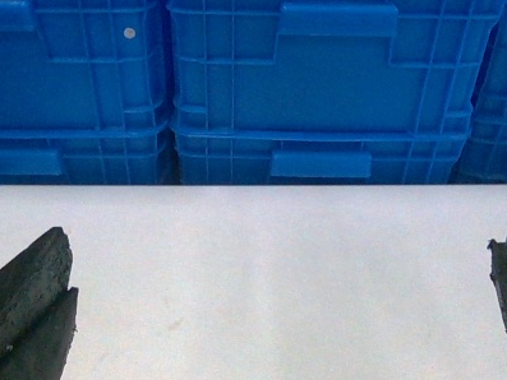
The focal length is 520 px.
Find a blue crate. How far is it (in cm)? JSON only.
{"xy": [314, 54], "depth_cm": 48.3}
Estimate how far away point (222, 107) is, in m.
0.517
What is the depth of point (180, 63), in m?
0.494
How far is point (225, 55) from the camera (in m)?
0.487
